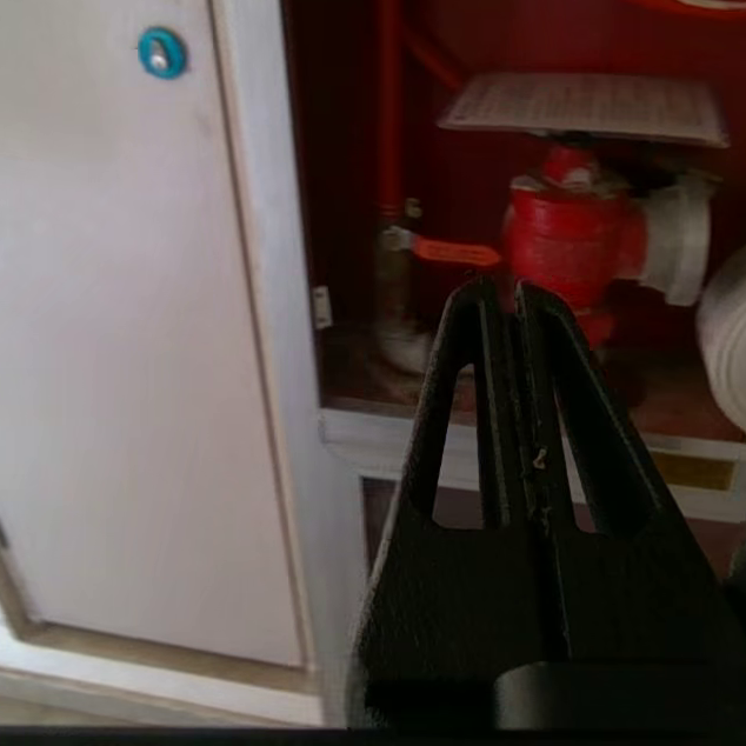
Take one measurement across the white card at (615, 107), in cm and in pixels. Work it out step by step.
Real span ≈ 19.7 cm
Edge pixels: (456, 97), (721, 115)
Span in the image = √((721 − 456)² + (115 − 97)²) = 266 px
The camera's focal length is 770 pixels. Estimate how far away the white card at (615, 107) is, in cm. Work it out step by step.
Distance = focal length × real span ÷ span in the image = 770 × 19.7 ÷ 266 = 57.0 cm
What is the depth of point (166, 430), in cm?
105.4
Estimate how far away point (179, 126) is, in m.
0.804
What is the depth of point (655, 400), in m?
0.710
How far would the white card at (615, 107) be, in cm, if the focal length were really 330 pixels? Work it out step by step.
Distance = focal length × real span ÷ span in the image = 330 × 19.7 ÷ 266 = 24.4 cm
